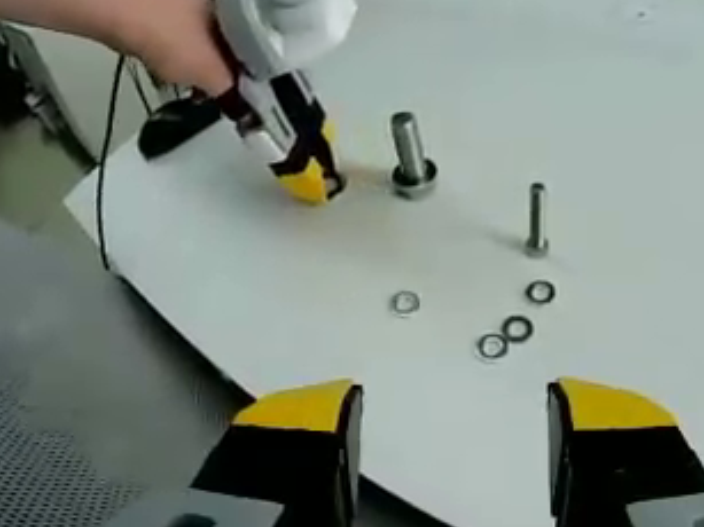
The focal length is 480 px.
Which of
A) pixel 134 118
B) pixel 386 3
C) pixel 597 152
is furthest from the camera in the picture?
pixel 134 118

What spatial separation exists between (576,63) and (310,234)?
12.55 inches

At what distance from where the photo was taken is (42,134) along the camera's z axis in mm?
2405

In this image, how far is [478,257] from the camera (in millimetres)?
315

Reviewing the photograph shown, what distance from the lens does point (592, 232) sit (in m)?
0.298

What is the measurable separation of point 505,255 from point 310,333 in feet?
0.455

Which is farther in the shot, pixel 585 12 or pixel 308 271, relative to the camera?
pixel 585 12

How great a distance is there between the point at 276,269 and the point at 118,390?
6.20 inches

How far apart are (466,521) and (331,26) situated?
0.289 meters

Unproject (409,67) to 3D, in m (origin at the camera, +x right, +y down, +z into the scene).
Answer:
(0.059, -0.211, 0.484)

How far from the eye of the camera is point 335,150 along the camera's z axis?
0.426 meters

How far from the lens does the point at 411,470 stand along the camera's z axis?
0.797 ft

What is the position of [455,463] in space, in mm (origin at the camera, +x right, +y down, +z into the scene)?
(50, 110, 238)

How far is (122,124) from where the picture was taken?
6.005 ft

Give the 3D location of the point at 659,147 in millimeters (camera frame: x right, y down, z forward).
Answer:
(247, -86, 323)

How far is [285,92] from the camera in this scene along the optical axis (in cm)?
34.7

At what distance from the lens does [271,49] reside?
0.268 metres

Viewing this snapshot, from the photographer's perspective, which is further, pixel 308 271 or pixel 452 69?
pixel 452 69

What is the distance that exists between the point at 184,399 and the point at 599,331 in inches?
10.55

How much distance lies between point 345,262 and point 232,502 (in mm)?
277

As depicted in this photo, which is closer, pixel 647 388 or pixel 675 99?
pixel 647 388

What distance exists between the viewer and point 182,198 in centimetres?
44.2

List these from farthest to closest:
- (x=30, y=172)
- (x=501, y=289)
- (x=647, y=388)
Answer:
(x=30, y=172) → (x=501, y=289) → (x=647, y=388)
